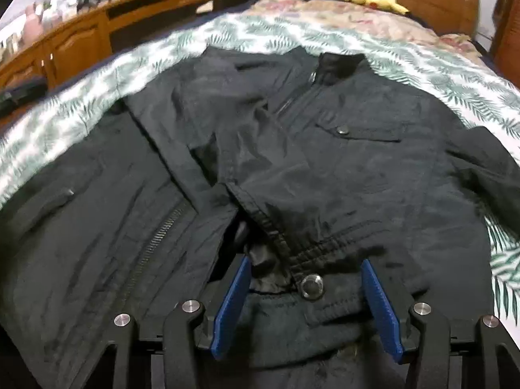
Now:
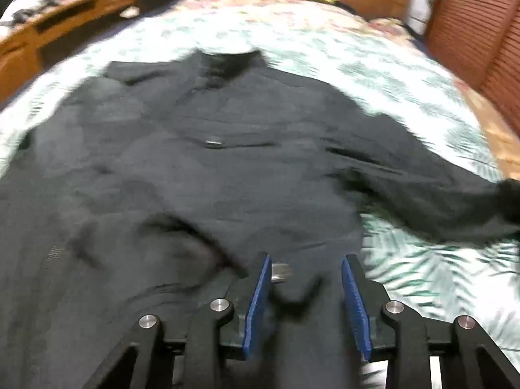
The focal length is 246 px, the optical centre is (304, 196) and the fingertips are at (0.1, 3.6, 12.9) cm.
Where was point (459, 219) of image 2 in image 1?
out of view
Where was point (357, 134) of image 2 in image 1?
[467, 140]
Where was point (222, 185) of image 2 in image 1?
[357, 170]
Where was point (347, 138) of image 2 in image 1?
[460, 143]
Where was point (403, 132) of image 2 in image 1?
[499, 144]
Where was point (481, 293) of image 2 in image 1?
out of view
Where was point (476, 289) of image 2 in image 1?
out of view
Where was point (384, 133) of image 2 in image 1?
[486, 142]
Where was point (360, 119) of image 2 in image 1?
[466, 129]
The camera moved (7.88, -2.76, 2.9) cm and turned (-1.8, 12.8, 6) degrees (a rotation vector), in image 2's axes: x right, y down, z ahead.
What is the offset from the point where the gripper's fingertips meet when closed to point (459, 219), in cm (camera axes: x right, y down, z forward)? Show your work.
Match in image 1: out of view, so can't triangulate
Estimated depth ≈ 22.6 cm
Right of the camera ≈ 16.8 cm
Down from the camera ≈ 2.5 cm
From the fingertips = (right, down, depth) - fingertips = (16.8, 2.5, 22.6) - (0.1, 3.6, 12.9) = (16.7, -1.1, 9.7) cm
Between the fingers? no
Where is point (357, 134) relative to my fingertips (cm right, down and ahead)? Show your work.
Match in image 1: (467, 140)
Lens distortion: too large to triangulate
Estimated depth ≈ 27.2 cm
Right of the camera ≈ 6.1 cm
Down from the camera ≈ -7.2 cm
From the fingertips = (right, down, depth) - fingertips = (6.1, -7.2, 27.2) - (0.1, 3.6, 12.9) = (6.0, -10.8, 14.3) cm
Between the fingers? no
